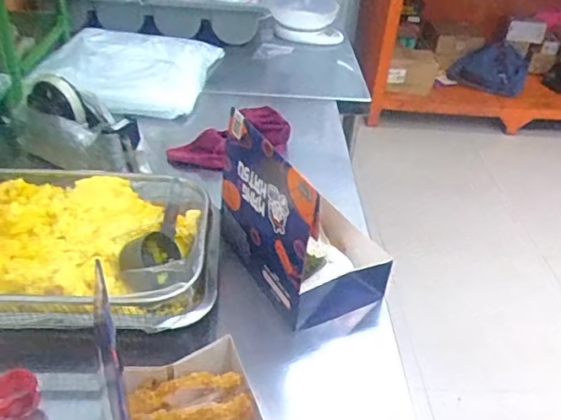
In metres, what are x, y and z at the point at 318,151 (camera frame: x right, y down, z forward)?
(0.087, -0.137, 1.300)

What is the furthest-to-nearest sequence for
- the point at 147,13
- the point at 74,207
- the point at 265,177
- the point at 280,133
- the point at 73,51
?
1. the point at 147,13
2. the point at 73,51
3. the point at 280,133
4. the point at 74,207
5. the point at 265,177

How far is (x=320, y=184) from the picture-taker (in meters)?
1.40

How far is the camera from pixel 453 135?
2842 mm

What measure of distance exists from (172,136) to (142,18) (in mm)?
336

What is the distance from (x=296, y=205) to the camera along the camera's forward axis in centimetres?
48.5

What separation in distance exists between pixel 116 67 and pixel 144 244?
0.48 meters

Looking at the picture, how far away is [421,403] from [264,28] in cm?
146.2

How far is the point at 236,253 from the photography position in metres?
0.64

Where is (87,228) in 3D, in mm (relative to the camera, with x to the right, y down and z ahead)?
(-192, 19, 556)

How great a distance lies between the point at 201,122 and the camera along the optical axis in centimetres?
92.4

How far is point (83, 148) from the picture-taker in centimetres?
69.8

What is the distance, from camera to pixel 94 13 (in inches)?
43.36

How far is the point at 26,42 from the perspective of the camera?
2.914 feet

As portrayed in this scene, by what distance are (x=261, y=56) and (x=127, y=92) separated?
0.36 m

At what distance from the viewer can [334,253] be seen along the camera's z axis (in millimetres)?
556

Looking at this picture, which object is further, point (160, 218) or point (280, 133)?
point (280, 133)

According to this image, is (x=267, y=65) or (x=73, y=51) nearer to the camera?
(x=73, y=51)

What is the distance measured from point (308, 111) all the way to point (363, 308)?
0.62 meters

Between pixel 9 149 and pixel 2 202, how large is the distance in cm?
16.5

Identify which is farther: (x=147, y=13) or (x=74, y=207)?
(x=147, y=13)

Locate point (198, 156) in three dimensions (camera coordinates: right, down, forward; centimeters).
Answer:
(-11.3, -7.4, 77.5)

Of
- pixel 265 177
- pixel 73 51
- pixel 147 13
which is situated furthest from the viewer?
pixel 147 13
